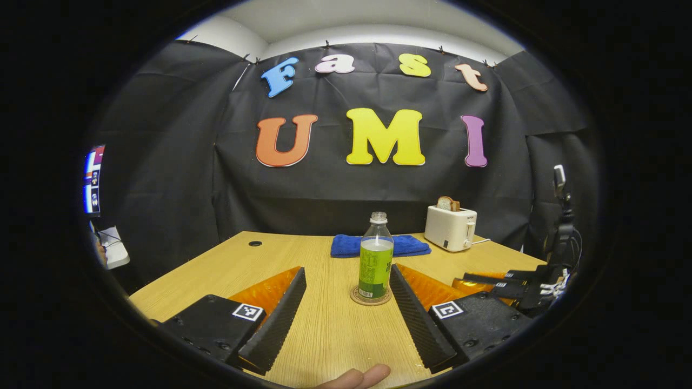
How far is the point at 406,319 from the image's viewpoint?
8.5cm

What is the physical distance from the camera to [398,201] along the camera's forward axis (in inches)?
26.16

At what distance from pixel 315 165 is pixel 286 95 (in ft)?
1.506

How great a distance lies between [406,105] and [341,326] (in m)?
0.868

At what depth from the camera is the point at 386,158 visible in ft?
2.149

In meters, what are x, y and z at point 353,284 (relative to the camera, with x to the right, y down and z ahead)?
(0.016, 0.210, 0.326)

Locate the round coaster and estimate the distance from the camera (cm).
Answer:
[371,302], 25.6 cm

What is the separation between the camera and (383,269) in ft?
0.875

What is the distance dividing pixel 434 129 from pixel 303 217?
28.20 inches

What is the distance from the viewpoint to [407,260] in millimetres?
445

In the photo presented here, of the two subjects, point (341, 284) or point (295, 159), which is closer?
point (341, 284)

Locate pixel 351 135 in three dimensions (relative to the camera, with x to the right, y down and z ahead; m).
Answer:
(0.021, -0.291, 0.661)

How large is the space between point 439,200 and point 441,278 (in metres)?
0.379

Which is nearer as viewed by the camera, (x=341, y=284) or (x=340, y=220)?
(x=341, y=284)

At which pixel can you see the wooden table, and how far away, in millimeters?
[227,264], 353 millimeters

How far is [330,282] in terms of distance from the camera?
33.5 centimetres

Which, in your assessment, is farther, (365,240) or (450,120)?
(450,120)

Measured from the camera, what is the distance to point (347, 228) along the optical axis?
26.96 inches

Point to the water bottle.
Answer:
(376, 256)

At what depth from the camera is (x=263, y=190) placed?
2.221 feet
